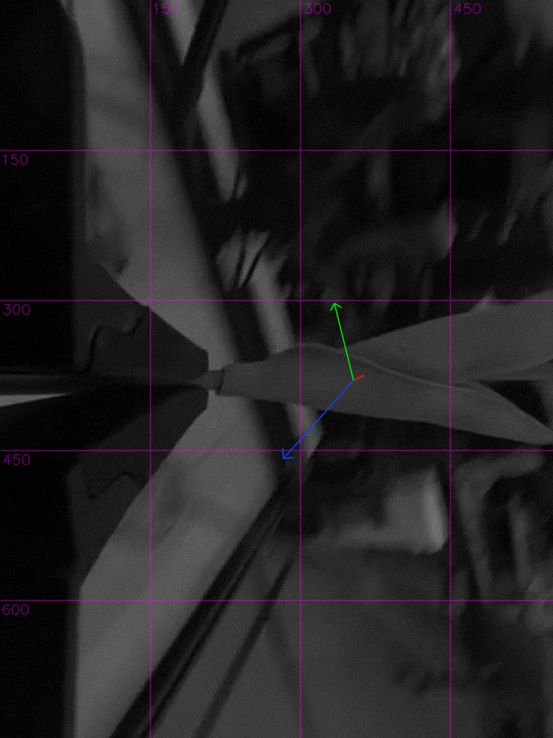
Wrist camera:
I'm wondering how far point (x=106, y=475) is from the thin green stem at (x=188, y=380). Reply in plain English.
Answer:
They're about 3.3cm apart.
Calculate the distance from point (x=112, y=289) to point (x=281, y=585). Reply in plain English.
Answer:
Roughly 252.0cm in a straight line.
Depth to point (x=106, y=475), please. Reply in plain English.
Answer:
That's 6.4cm.
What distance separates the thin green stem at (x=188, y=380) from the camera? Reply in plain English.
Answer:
It's roughly 9.4cm from the lens.
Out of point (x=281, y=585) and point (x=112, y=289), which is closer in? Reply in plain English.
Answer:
Should be point (x=112, y=289).
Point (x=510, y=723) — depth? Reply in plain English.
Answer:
Point (x=510, y=723) sits about 395.3cm away.
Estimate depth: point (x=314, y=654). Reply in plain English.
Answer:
Close to 257.4cm.
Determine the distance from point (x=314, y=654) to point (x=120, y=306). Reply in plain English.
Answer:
Around 290.0cm.
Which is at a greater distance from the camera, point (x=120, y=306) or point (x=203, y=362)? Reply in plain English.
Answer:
Point (x=203, y=362) is the farther one.
